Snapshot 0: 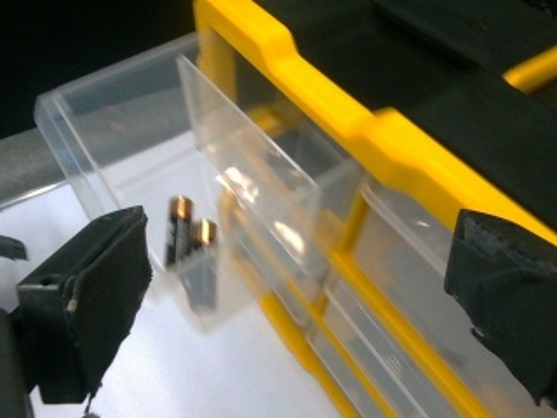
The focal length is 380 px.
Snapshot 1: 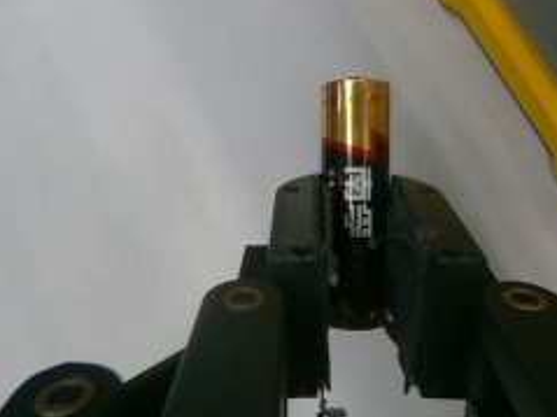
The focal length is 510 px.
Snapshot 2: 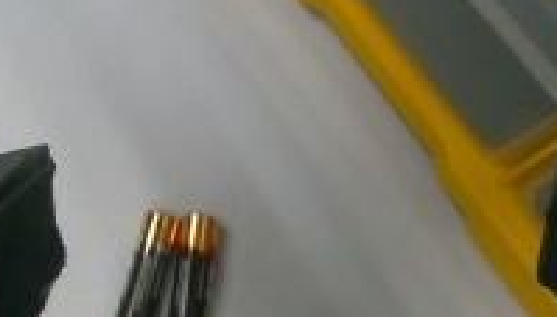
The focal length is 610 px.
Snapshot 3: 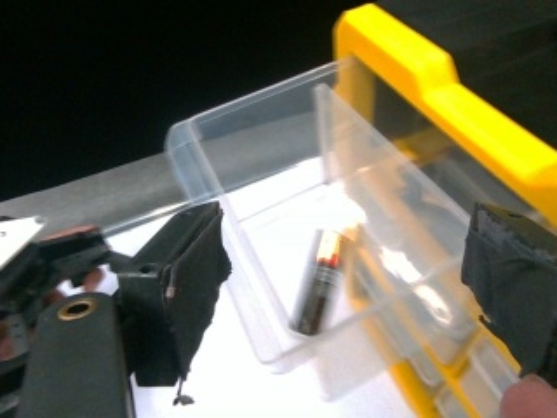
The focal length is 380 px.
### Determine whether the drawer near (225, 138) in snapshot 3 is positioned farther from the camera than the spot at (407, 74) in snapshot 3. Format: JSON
{"value": true}

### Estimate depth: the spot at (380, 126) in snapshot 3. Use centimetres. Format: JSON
{"value_cm": 23}

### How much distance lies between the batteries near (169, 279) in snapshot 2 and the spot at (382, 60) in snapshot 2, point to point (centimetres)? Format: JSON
{"value_cm": 12}

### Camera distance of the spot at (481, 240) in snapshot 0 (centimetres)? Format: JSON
{"value_cm": 8}

